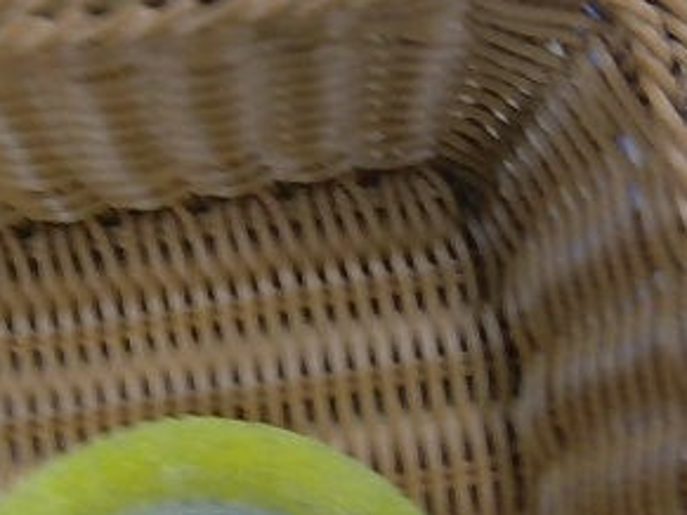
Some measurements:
Guess how far the spot at pixel (x=67, y=48) is from the lens. [centimetres] No need to be exact. Answer: approx. 22 centimeters
Is the spot at pixel (x=345, y=466) out past 10 centimeters from the camera? Answer: yes
Judging from the image, how far is the spot at pixel (x=544, y=251) from the spot at pixel (x=345, y=466), in centimetres? No need to be exact. Answer: approx. 7 centimeters
